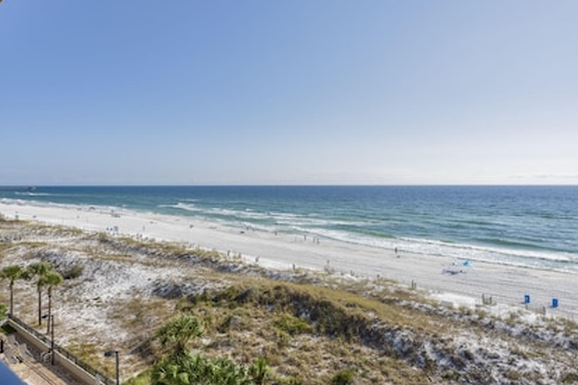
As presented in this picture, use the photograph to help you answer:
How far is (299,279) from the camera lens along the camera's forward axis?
1073 inches

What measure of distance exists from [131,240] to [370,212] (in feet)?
161

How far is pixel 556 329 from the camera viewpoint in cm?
1974

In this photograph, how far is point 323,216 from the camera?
72.2 metres

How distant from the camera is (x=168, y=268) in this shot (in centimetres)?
2705

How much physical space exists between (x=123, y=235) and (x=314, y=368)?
35854mm

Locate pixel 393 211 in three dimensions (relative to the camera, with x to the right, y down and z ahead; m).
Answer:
(18.53, 3.38, 79.53)

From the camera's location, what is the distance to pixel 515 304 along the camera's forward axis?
25.3m

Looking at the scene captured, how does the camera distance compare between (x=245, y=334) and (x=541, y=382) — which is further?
(x=245, y=334)

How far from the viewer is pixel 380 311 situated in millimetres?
19756

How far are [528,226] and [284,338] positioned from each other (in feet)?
175

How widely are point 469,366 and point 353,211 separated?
65730 millimetres

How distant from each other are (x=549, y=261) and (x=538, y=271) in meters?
5.61

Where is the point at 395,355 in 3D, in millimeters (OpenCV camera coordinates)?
(3932, 6095, 16611)

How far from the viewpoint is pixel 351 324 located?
18620mm

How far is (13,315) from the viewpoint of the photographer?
18.1 meters

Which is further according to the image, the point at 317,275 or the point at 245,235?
the point at 245,235

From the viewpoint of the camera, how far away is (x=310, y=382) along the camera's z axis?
14127 mm

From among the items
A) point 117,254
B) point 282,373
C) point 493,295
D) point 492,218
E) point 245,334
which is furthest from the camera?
point 492,218

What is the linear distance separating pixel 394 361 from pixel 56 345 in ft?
40.3

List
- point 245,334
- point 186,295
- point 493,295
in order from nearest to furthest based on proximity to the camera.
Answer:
point 245,334, point 186,295, point 493,295

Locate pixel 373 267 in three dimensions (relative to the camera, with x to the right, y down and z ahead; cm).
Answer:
(649, 585, 3440)

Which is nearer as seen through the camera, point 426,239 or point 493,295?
point 493,295
